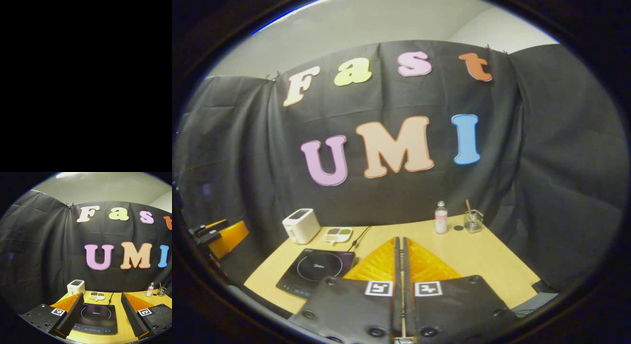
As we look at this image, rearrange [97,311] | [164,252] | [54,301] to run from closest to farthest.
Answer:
[97,311], [164,252], [54,301]

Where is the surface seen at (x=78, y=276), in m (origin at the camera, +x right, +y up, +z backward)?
(-0.090, -0.228, -0.803)

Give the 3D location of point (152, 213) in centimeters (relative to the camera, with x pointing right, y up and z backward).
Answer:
(77.8, 67.3, -51.3)

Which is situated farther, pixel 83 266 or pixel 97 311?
pixel 83 266

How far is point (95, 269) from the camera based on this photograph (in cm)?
74.7

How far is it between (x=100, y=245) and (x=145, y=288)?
2.429 ft

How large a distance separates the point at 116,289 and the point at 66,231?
93.6 centimetres

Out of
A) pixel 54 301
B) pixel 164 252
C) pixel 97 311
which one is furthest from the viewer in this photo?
pixel 54 301

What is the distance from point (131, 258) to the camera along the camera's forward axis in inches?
24.63

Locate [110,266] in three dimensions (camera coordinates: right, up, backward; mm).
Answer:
(231, -96, -699)

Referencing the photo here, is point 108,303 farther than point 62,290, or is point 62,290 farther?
point 62,290

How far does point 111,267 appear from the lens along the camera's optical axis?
696 mm

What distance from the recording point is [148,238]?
566 millimetres

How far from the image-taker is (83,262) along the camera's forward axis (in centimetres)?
79.1

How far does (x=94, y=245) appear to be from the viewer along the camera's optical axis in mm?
746

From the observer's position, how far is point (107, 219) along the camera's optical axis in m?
0.701

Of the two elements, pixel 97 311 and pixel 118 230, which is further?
pixel 118 230

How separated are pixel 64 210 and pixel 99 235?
70.7 cm

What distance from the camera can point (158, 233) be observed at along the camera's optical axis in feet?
1.697

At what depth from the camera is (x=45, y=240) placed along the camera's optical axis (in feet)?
2.323

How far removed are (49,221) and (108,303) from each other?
1.126 meters

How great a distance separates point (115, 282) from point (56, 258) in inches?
27.41

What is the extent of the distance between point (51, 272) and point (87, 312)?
0.574 m
